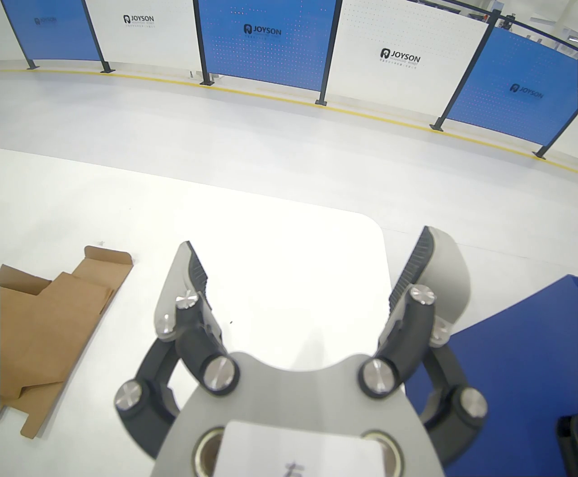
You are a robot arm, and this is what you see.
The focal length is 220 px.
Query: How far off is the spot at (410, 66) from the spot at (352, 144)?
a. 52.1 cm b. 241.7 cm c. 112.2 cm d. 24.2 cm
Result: c.
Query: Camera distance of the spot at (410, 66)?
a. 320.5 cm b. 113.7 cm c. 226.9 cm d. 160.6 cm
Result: c.
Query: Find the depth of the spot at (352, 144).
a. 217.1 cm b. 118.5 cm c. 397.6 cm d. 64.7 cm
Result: a.
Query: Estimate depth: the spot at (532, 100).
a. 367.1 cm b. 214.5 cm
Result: b.
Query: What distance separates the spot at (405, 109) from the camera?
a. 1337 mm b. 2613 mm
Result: b.
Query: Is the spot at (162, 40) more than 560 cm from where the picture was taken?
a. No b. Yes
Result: a.
